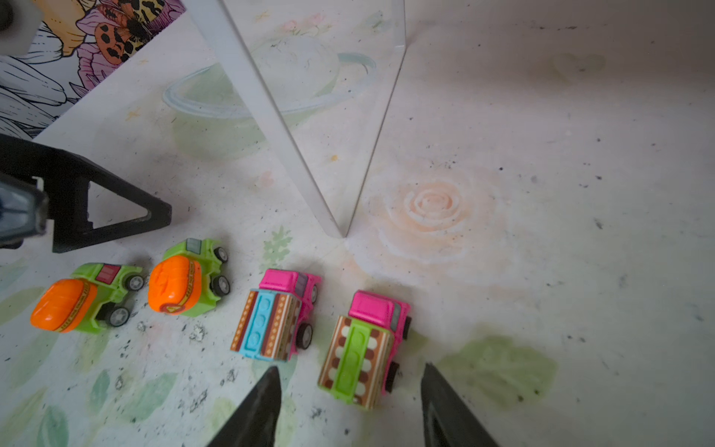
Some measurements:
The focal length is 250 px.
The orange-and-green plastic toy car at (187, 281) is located 4.2 in from the end effector's fingertips.
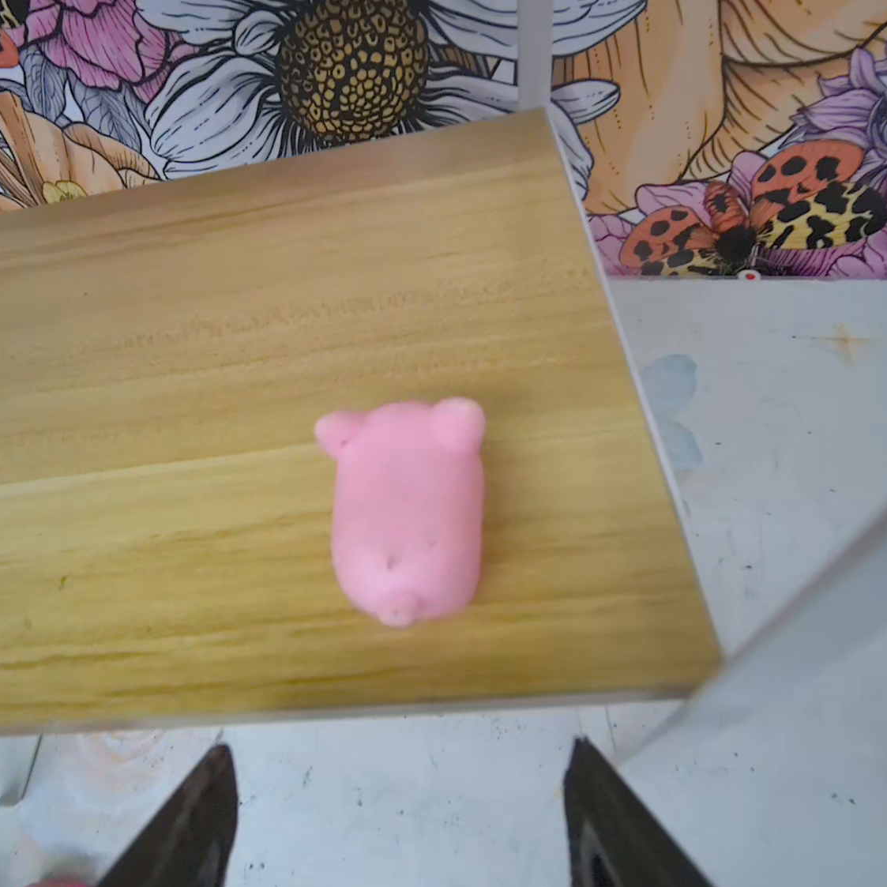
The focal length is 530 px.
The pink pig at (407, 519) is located 1.7 in from the end effector's fingertips.
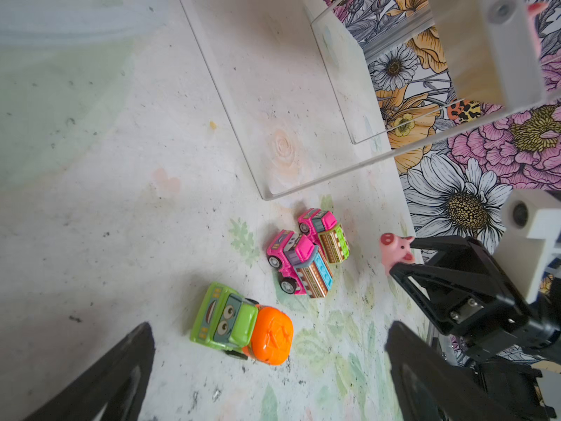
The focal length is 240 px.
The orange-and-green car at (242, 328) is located 1.2 in from the end effector's fingertips.
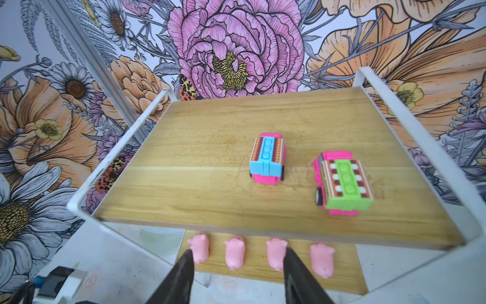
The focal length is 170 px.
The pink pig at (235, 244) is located 7.4 in from the end effector's fingertips.
